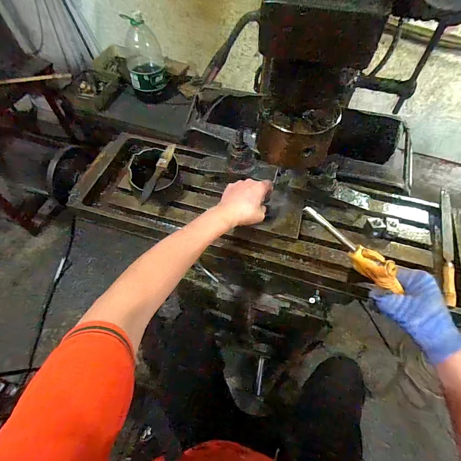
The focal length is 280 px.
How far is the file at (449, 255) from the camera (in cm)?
53.4
